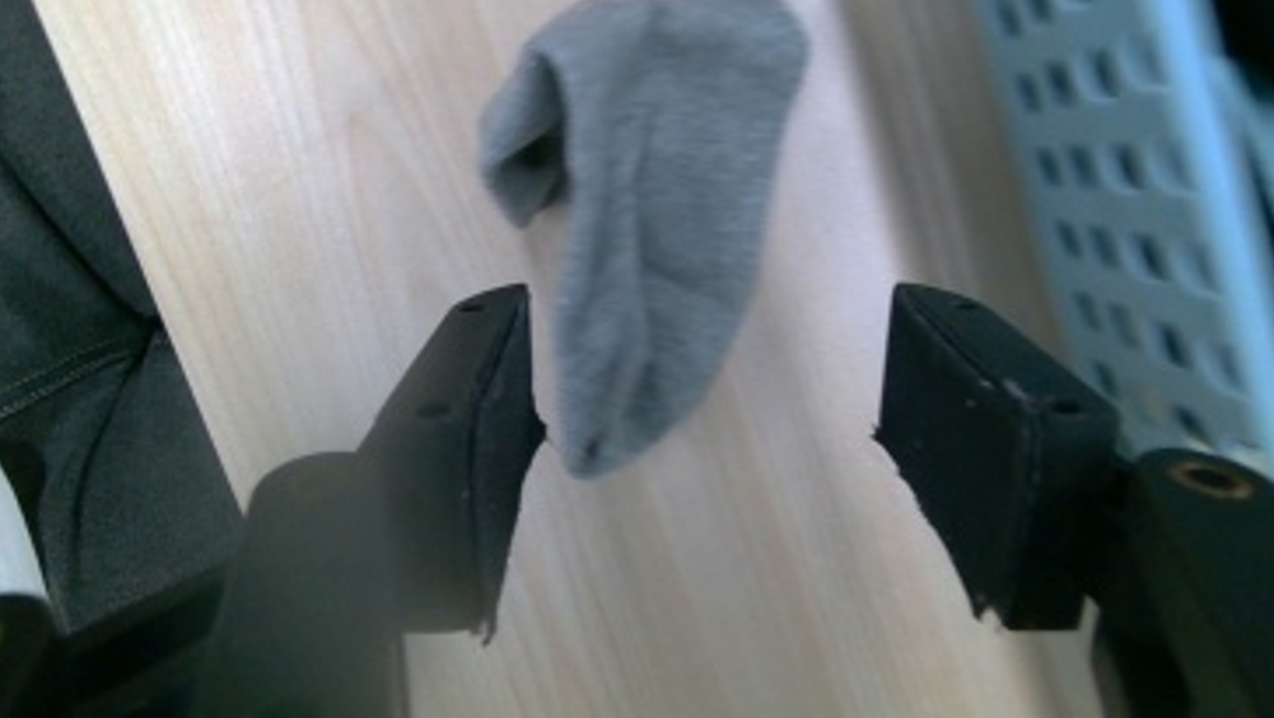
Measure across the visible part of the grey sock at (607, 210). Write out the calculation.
True size ≈ 6.5 cm
Edges: (485, 182), (761, 246)
Apparent size = √((761 - 485)² + (246 - 182)²) = 283 px
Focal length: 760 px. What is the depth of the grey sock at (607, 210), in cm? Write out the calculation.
Depth = focal length × true size / apparent size = 760 × 6.5 / 283 = 17.5 cm
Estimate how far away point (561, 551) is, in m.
0.20
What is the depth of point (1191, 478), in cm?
6.7
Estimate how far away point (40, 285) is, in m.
0.29
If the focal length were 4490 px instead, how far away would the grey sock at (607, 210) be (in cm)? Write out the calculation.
Depth = focal length × true size / apparent size = 4490 × 6.5 / 283 = 103.1 cm
